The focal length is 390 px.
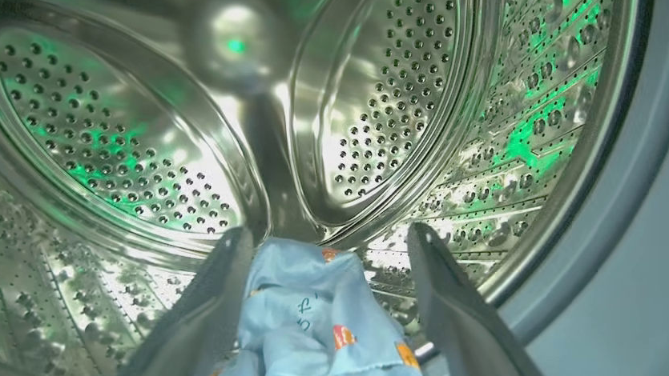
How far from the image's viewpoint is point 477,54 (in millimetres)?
397

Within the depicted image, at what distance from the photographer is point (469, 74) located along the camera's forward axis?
409 millimetres

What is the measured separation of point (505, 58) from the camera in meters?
0.364

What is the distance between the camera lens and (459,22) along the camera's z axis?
39.5 cm

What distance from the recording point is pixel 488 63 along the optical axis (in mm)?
389

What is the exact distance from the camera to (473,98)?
0.410 metres
